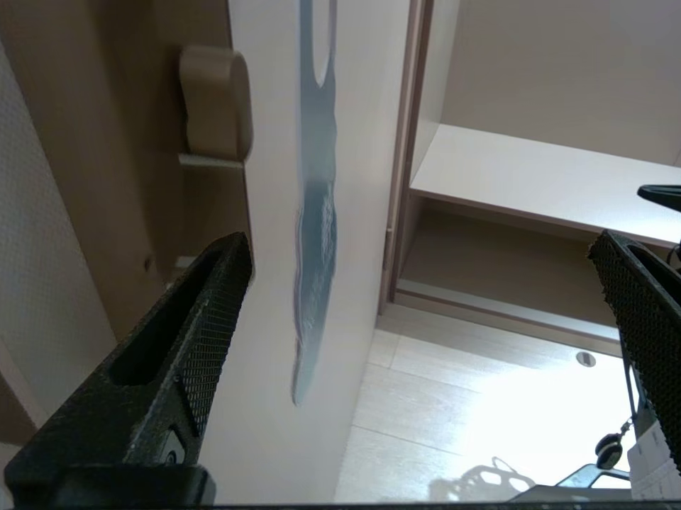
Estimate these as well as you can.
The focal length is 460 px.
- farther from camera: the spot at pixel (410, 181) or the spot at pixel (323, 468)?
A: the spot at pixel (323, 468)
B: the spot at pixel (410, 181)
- B
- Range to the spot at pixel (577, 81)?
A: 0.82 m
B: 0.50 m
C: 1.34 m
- C
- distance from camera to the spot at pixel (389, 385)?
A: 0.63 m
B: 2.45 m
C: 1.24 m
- C
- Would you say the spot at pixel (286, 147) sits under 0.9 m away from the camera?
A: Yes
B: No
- A
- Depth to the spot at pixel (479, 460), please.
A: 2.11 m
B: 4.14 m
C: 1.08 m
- C
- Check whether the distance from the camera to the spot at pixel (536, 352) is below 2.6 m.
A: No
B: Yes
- B
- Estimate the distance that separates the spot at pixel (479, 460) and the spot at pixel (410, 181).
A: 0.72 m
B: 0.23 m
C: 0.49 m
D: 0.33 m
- A
